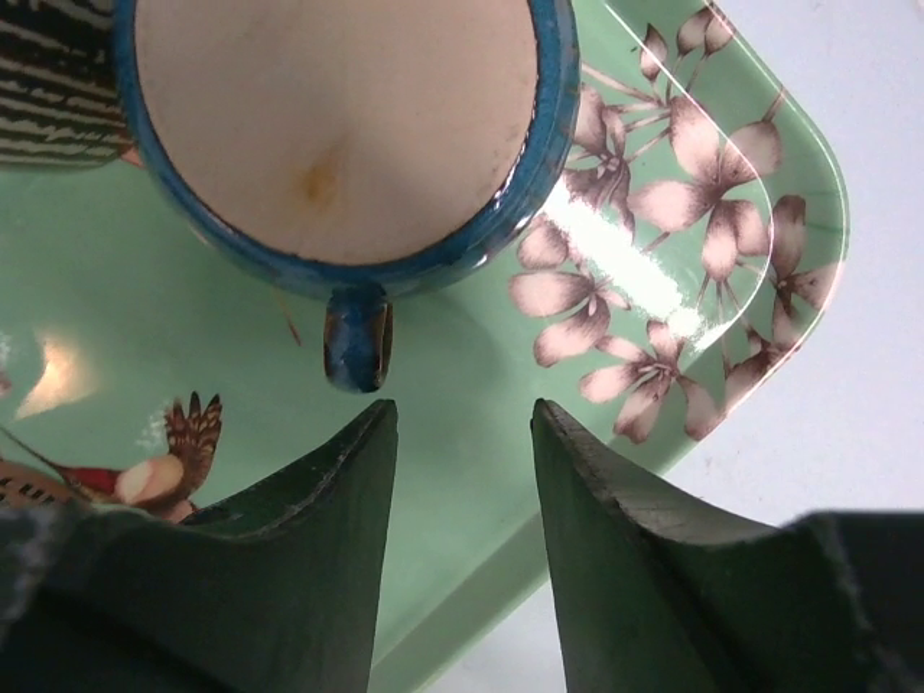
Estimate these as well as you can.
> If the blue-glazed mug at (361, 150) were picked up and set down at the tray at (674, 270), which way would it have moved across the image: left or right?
right
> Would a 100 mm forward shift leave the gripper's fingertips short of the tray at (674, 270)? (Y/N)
N
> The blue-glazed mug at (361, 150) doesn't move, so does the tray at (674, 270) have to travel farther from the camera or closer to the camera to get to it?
closer
